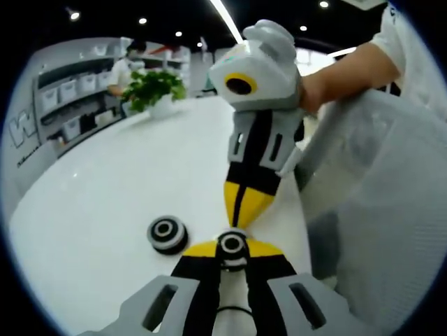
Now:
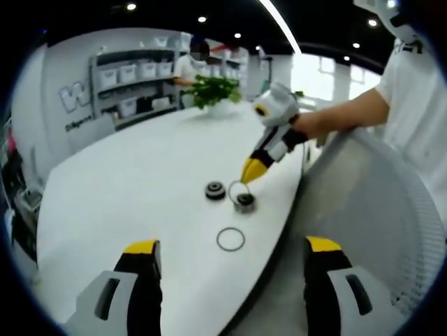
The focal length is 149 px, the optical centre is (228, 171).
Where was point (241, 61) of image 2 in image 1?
[182, 60]
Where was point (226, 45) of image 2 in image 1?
[167, 46]
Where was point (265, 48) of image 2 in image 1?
[207, 40]
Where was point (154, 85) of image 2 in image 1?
[96, 100]
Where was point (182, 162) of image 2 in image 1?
[116, 186]
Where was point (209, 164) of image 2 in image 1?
[153, 181]
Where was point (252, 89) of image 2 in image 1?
[196, 86]
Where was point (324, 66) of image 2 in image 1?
hidden
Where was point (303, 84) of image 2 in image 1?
hidden
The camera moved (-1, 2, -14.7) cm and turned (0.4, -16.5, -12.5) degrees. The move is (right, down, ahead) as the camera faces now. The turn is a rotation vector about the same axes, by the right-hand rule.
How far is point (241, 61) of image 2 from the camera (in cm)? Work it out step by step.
In image 1: (182, 60)
Lens distortion: too large to triangulate
Estimated depth ≈ 352.5 cm
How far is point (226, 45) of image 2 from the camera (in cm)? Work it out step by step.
In image 1: (167, 46)
Lens distortion: too large to triangulate
Estimated depth ≈ 301.3 cm
